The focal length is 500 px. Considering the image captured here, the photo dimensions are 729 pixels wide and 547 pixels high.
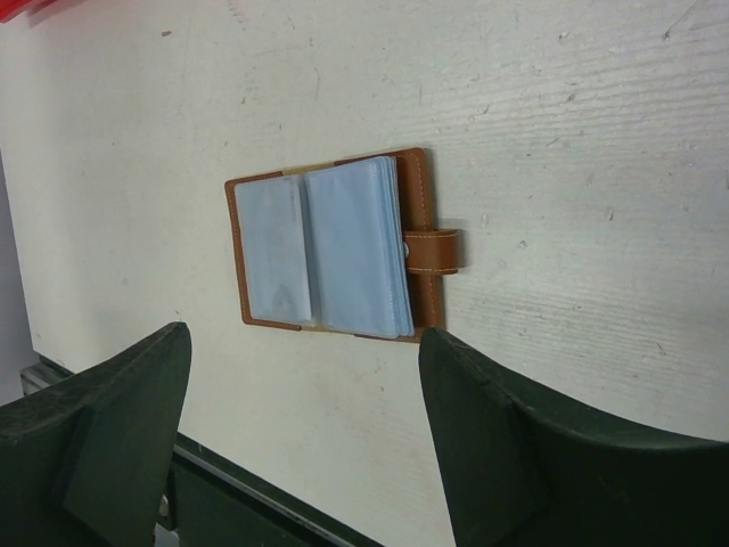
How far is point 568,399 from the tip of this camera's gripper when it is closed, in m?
0.078

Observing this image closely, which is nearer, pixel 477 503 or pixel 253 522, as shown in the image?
pixel 477 503

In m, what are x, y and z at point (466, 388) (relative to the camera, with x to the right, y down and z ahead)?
(0.021, 0.024, 0.106)

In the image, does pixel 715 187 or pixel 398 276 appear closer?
pixel 715 187

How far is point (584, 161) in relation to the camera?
217 mm

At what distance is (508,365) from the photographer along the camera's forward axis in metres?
0.254

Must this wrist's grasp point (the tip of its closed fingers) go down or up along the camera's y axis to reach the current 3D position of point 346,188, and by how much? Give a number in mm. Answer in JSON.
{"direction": "up", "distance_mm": 65}

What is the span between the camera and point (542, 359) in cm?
24.3

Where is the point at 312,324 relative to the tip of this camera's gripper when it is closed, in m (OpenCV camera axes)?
(-0.015, 0.014, 0.165)

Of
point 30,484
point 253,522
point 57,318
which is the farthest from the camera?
point 57,318

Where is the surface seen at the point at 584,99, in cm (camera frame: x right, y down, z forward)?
(9.0, -7.2, 21.3)

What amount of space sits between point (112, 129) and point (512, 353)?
38.7 cm

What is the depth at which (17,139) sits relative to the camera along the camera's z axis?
1.819 ft

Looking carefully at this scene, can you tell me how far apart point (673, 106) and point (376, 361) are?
0.190 meters

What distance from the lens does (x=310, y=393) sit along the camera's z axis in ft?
1.116

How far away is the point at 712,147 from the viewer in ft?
0.632

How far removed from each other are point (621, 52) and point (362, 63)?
12.4 cm

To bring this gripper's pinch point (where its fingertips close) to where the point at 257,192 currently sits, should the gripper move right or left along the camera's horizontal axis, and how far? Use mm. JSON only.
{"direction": "left", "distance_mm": 52}

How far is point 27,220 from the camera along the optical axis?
0.582 m

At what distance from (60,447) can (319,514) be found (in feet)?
1.078

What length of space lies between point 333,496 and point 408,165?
23.4cm

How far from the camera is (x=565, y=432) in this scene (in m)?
0.071

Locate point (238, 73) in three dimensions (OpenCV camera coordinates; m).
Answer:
(-0.084, -0.134, 0.322)

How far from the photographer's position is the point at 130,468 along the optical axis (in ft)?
0.309

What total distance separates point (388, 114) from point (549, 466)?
8.79 inches

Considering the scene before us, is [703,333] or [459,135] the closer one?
[703,333]

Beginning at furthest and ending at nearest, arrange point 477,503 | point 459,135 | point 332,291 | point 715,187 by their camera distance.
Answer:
point 332,291 → point 459,135 → point 715,187 → point 477,503
